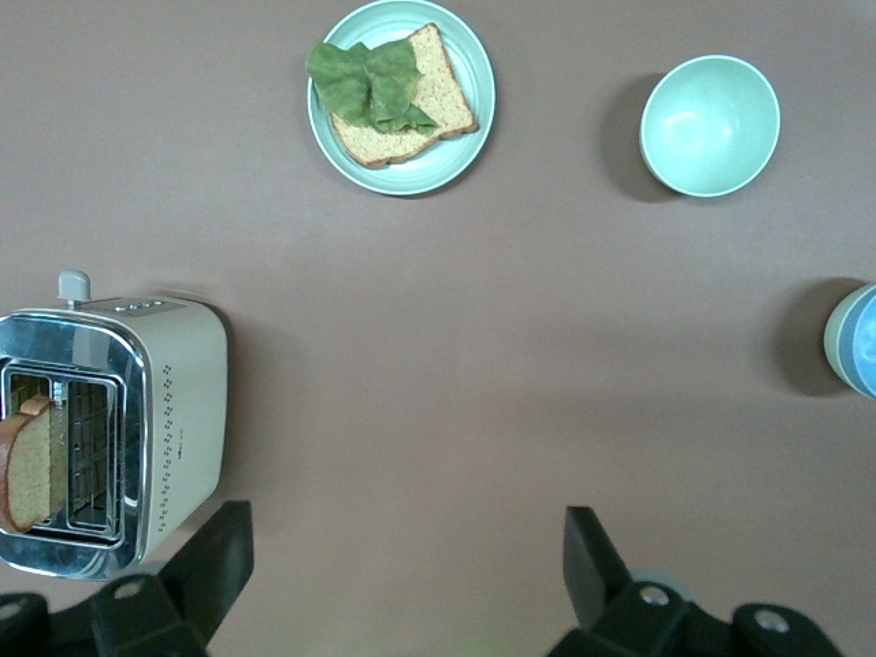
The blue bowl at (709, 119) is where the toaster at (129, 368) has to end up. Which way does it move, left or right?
Right
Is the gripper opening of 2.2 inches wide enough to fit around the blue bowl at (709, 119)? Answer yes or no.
No
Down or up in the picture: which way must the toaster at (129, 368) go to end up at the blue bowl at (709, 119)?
Up
